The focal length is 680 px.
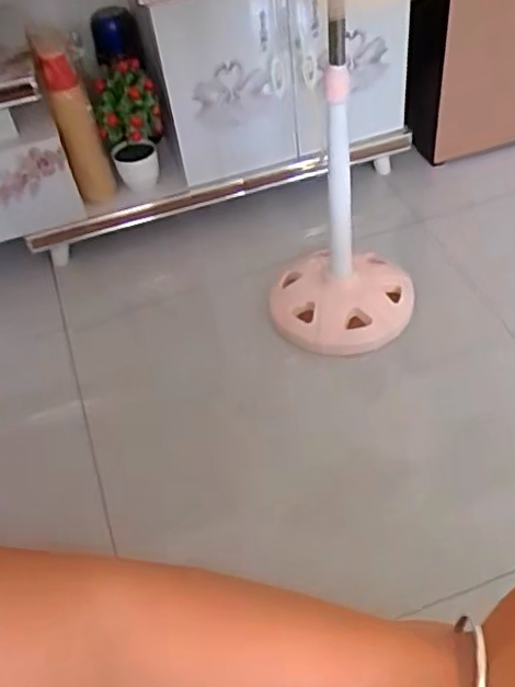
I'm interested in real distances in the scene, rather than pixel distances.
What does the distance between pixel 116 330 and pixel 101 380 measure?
0.454ft

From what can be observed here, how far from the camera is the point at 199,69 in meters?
1.306

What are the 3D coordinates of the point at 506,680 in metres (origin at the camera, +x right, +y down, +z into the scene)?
(0.138, 0.187, 0.356)

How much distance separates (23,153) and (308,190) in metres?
0.598

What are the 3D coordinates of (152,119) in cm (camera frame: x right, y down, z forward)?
(-20.0, -42.6, 136.1)

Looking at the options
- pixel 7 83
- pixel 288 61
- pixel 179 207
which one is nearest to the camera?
pixel 7 83

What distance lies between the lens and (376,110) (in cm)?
155.8

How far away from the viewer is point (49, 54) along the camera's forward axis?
50.21 inches

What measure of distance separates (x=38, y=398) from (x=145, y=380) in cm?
25.5

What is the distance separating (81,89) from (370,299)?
2.164 ft

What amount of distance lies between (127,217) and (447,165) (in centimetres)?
74.1

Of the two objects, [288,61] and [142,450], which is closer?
[288,61]

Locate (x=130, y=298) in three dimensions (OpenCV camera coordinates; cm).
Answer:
(-28.5, -9.8, 157.1)

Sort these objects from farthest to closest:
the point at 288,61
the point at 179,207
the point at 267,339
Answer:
the point at 267,339, the point at 179,207, the point at 288,61

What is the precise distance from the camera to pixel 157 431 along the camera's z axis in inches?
67.48

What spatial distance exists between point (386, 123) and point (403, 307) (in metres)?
0.526

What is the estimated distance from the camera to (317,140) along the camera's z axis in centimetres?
147.0

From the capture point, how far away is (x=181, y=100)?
1.343 m

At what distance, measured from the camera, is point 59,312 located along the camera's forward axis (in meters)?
1.577

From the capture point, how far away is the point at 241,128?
1.420m

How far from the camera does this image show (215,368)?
1675mm

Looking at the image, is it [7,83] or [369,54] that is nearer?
[7,83]

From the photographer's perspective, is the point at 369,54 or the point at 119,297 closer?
the point at 369,54
